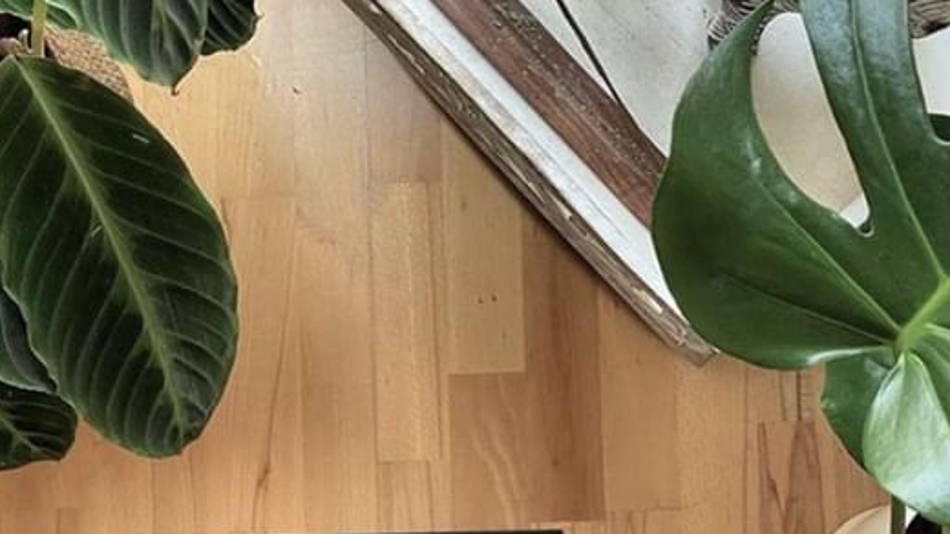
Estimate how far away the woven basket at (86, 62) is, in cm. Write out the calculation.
Edge pixels: (47, 23), (132, 99)
Actual size ≈ 8.7 cm
Apparent size = √((132 − 47)² + (99 − 23)²) = 114 px
Focal length ≈ 1530 px
Depth = focal length × actual size / apparent size = 1530 × 8.7 / 114 = 116.8 cm
